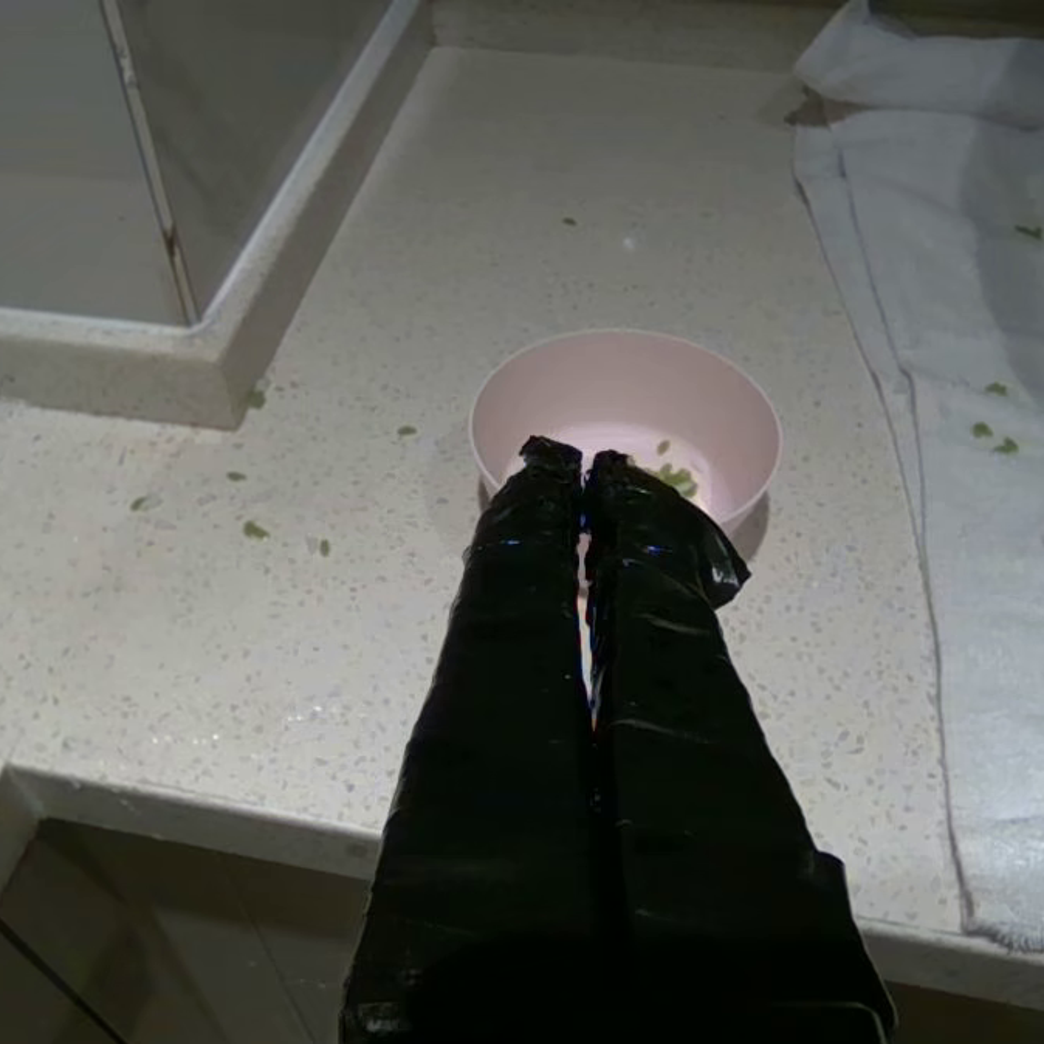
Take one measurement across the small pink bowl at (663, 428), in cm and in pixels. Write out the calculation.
Actual span ≈ 12.0 cm
Opposite edges: (477, 396), (780, 449)
Span in pixels = √((780 − 477)² + (449 − 396)²) = 308 px
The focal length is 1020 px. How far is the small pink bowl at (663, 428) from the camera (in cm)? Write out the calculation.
Depth = focal length × actual span / span in pixels = 1020 × 12.0 / 308 = 39.7 cm
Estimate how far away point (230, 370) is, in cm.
43.9
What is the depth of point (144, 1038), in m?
0.543
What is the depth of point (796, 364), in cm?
48.0
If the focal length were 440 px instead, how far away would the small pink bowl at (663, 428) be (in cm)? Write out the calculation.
Depth = focal length × actual span / span in pixels = 440 × 12.0 / 308 = 17.1 cm
